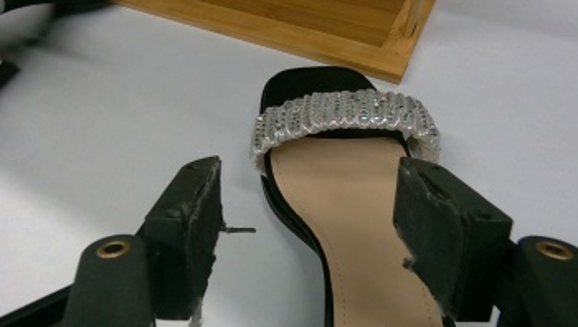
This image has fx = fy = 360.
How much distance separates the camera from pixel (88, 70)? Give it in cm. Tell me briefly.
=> Pixel (88, 70) sits about 28 centimeters away.
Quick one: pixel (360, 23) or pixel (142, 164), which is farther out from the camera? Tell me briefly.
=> I'd go with pixel (360, 23).
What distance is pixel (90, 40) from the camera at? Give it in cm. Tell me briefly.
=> The camera is 30 centimeters from pixel (90, 40).
